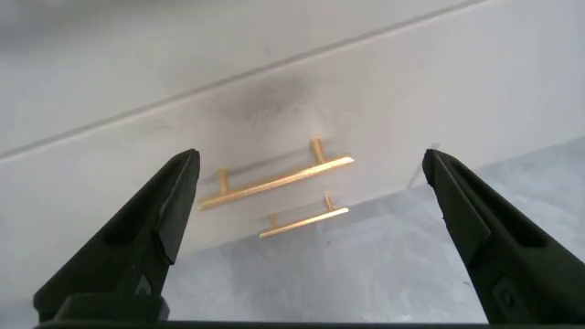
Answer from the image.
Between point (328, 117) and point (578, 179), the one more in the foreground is point (328, 117).
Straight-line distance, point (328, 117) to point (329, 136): three centimetres.
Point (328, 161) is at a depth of thirty-three centimetres.
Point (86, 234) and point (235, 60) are twenty-nine centimetres apart.
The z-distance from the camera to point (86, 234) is thirty-four centimetres.
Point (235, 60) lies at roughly eighteen centimetres from the camera.
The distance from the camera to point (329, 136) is twenty-nine centimetres.
